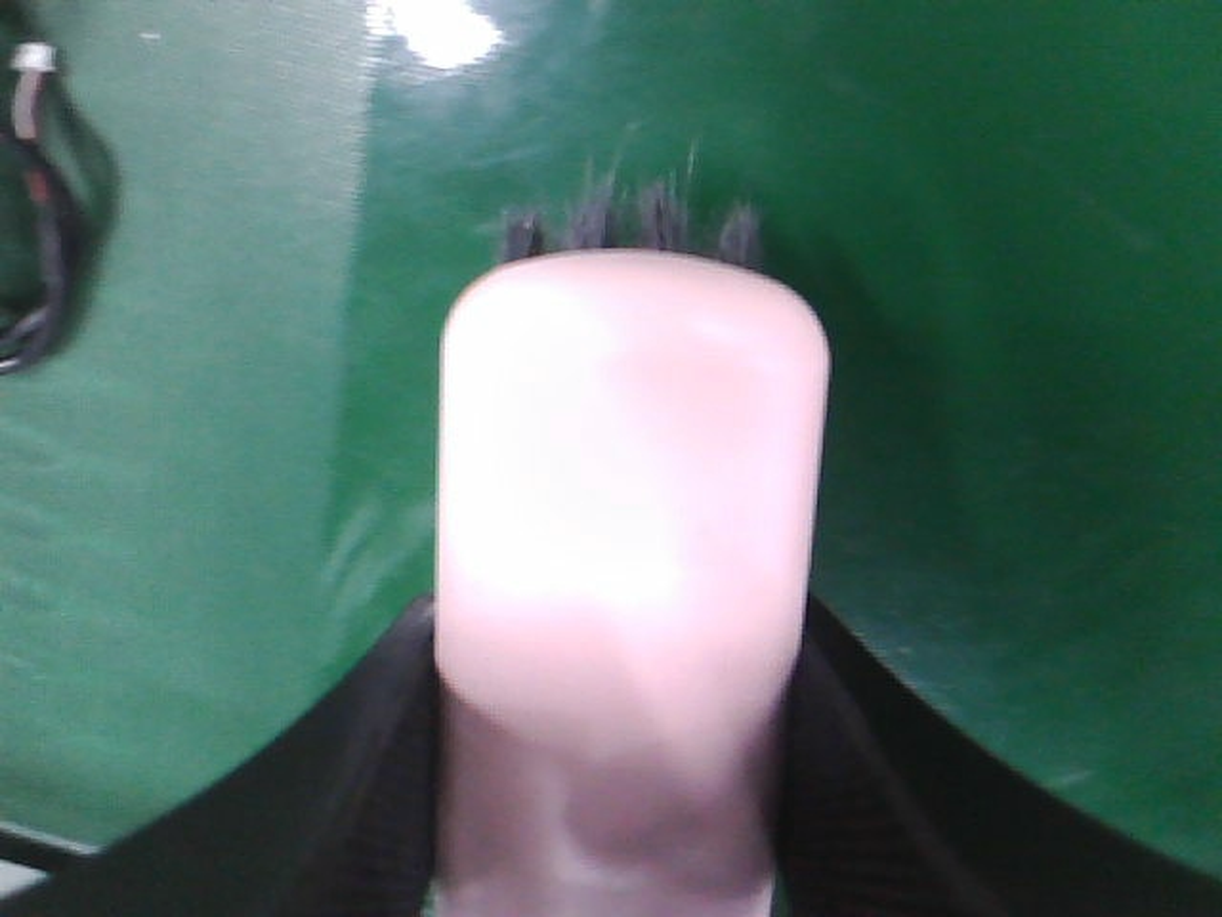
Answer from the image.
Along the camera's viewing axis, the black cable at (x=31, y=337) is 19.0 cm out.
